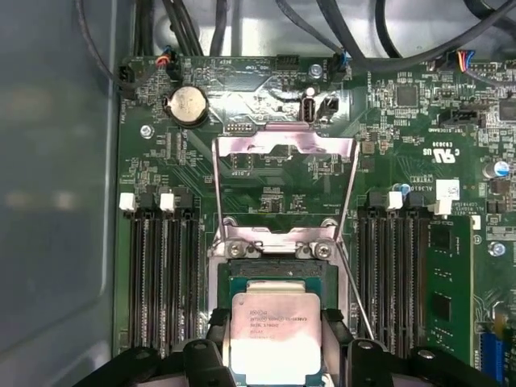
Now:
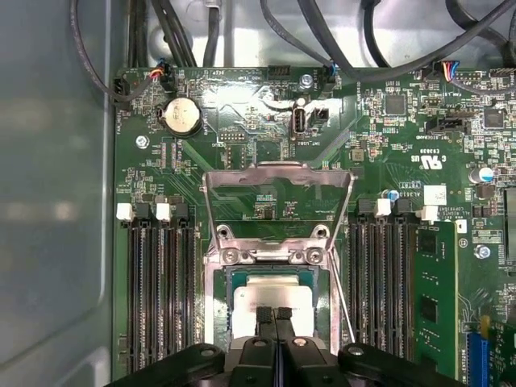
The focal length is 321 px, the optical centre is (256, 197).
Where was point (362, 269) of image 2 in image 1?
[371, 265]
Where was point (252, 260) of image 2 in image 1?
[258, 254]
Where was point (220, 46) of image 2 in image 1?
[227, 36]
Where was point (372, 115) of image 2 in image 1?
[383, 107]
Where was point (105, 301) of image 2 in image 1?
[106, 294]
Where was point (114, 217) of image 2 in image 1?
[117, 207]
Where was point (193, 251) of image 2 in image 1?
[197, 244]
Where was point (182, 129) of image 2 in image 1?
[188, 118]
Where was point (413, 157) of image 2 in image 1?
[425, 150]
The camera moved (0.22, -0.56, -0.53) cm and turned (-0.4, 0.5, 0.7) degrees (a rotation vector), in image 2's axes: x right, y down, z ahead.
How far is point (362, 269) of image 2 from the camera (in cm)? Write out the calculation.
Match in image 1: (371, 265)
Lens distortion: small
With the camera's turn undone = (371, 265) rotated by (0.4, -0.5, -0.7) degrees = (368, 261)
Shift in y = 261 − 269 = -8 px, too small to triangulate
Estimated depth ≈ 17.9 cm
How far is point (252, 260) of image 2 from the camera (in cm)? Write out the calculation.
Match in image 1: (258, 254)
Lens distortion: small
With the camera's turn undone = (258, 254) rotated by (0.4, -0.5, -0.7) degrees = (256, 252)
Shift in y = 252 − 260 = -8 px, too small to triangulate
Estimated depth ≈ 17.7 cm
